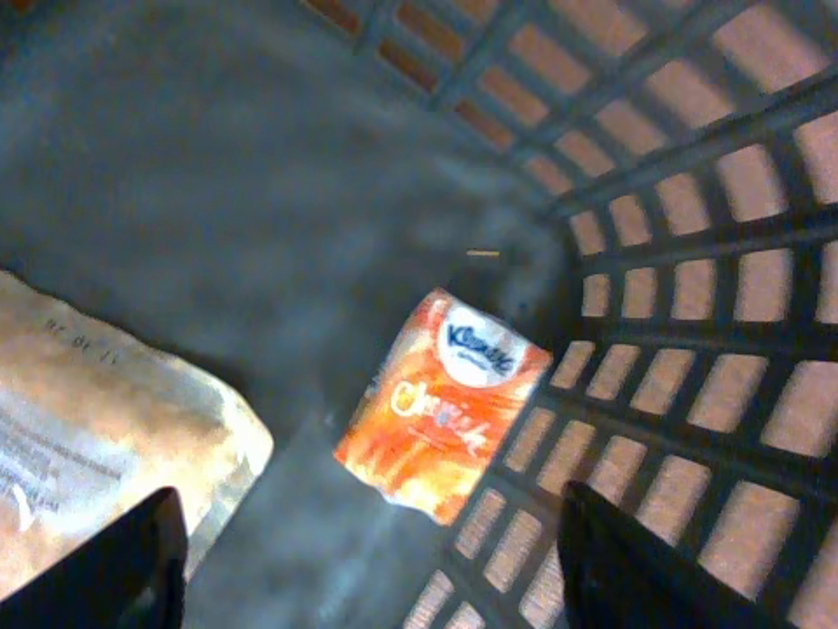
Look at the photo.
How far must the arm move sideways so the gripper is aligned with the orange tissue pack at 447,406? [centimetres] 2.7 centimetres right
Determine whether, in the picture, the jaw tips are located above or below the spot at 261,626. above
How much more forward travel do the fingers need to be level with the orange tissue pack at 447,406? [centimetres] 10.1 centimetres
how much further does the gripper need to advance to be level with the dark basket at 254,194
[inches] 5.8 inches
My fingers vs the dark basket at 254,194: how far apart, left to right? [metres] 0.046 metres left
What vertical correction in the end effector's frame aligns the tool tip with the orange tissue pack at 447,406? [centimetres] 4.9 centimetres down
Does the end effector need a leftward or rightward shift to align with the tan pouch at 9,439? left
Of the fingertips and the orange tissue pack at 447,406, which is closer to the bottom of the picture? the fingertips
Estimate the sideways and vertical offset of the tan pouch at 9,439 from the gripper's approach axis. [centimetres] 11.8 centimetres left, then 4.5 centimetres down
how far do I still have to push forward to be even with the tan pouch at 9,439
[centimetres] 7.6 centimetres
